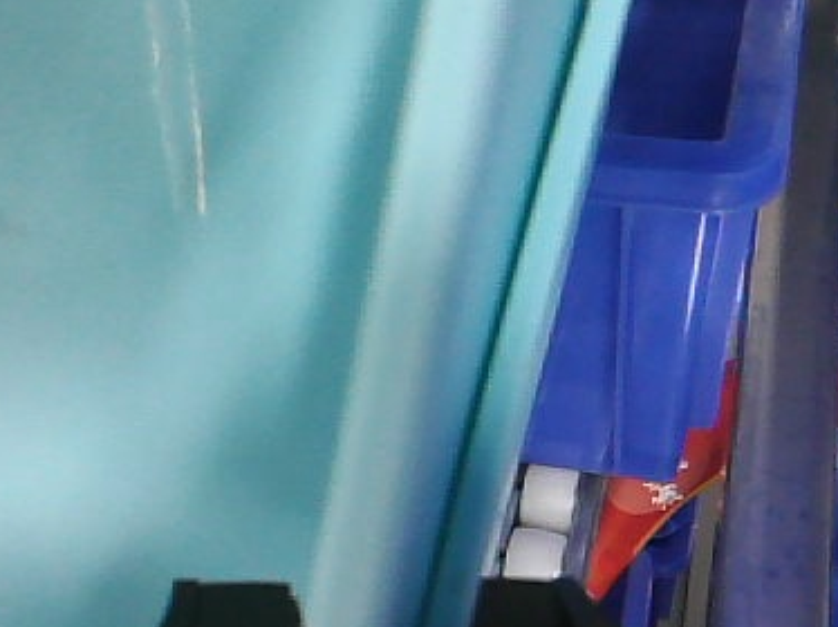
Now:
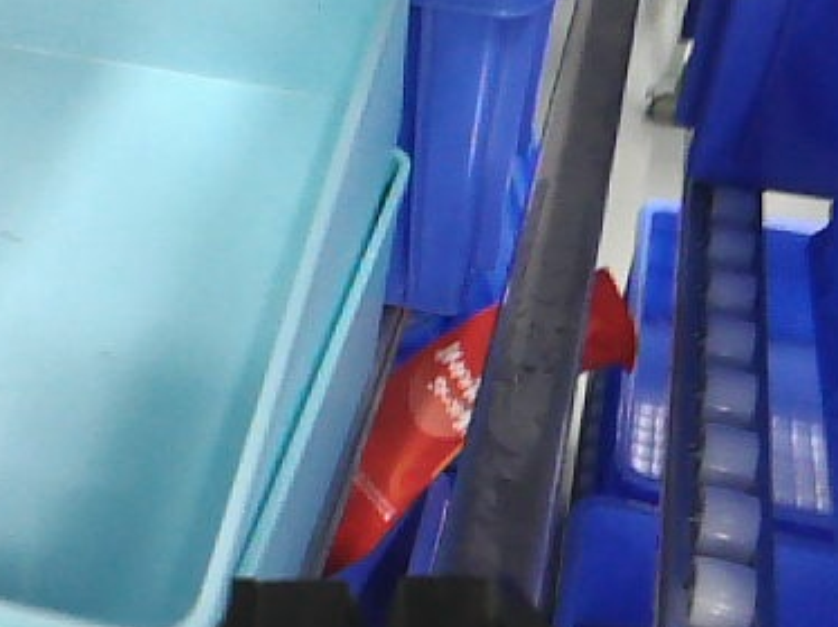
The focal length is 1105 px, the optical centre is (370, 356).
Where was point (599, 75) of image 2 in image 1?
[815, 176]
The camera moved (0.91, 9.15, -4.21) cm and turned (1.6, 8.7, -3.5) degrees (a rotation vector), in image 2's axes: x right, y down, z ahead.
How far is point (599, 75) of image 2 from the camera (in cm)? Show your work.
In image 1: (815, 176)
Lens distortion: small
With the camera's turn undone = (815, 176) rotated by (-1.6, -8.7, 3.5) degrees = (637, 236)
Shift in y = 236 - 75 = 161 px
Pixels from centre = 236 - 356 = -120 px
Depth = (focal length * move down - pixels from centre * move ahead) / shift = (1105 * 9.15 - (-120) * (-4.21)) / 161 = (10110.75 - 505.2) / 161 = 9605.55 / 161 = 59.7 cm
